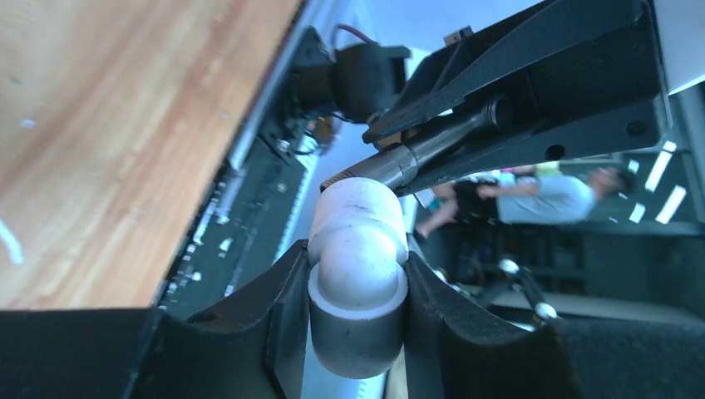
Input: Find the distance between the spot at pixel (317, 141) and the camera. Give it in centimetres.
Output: About 51.2 cm.
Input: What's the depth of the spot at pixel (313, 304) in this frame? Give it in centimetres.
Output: About 11.0 cm.
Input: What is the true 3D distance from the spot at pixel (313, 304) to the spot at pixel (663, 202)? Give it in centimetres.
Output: About 470.9 cm.
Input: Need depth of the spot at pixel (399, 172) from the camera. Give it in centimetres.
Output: About 15.8 cm.
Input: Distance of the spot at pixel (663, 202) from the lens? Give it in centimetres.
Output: About 362.9 cm.
